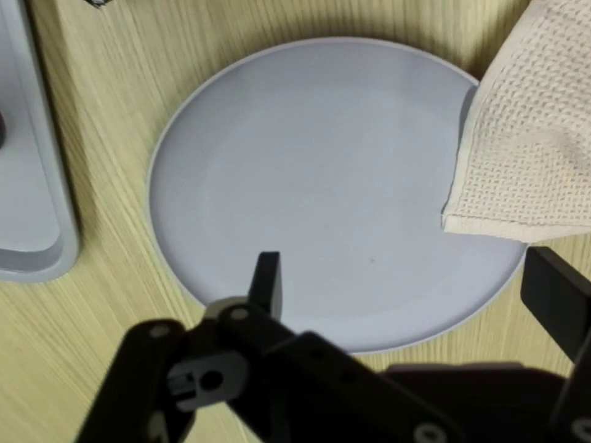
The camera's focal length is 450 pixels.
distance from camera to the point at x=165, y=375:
9.6 cm
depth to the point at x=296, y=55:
24.6 cm
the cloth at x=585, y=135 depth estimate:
22.3 cm
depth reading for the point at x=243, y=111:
27.6 cm
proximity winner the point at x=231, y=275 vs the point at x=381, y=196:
the point at x=381, y=196
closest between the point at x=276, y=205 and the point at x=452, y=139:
the point at x=452, y=139
